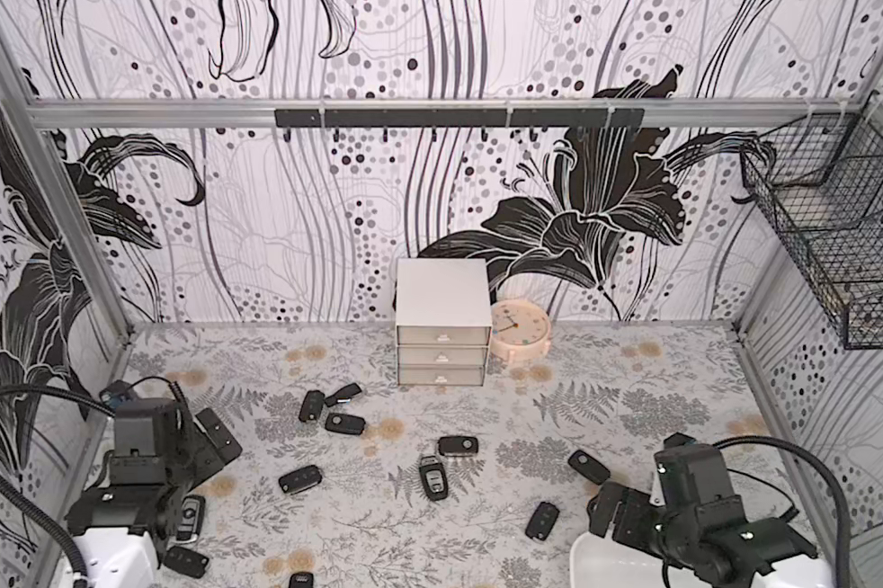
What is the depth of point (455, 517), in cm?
98.0
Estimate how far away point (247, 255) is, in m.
1.156
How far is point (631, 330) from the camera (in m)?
1.241
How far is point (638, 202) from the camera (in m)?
1.084
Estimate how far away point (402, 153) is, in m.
1.010
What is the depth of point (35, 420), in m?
0.994
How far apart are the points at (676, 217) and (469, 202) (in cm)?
35.0
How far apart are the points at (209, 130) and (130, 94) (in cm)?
11.3
